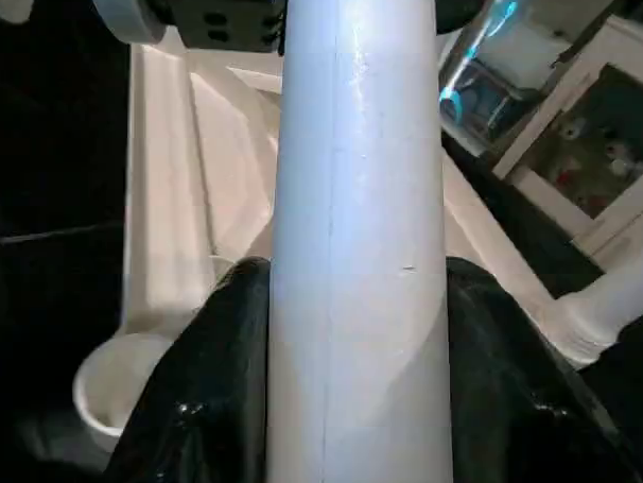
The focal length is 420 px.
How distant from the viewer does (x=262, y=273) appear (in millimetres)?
95

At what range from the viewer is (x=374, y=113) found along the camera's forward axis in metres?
0.10

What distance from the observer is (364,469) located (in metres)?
0.08

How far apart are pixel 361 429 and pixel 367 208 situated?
43mm

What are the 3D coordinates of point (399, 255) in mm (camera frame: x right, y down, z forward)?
(16, 3, 89)

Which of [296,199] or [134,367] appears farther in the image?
[134,367]

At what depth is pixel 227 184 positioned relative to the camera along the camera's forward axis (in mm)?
386

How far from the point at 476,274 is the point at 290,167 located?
4.8 centimetres

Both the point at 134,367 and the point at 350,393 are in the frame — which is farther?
the point at 134,367

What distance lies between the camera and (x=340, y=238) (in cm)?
8.9

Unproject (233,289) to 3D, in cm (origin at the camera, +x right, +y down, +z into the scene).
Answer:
(-1.8, 1.0, 8.6)

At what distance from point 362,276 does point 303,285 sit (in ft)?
0.04

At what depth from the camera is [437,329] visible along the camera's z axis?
0.295 ft

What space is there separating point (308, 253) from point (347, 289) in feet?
0.04

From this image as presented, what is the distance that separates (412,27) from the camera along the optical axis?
0.10 meters

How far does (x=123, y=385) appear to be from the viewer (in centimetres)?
22.9

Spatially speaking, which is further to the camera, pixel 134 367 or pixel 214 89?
pixel 214 89

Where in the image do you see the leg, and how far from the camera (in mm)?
(361, 249), 88 mm
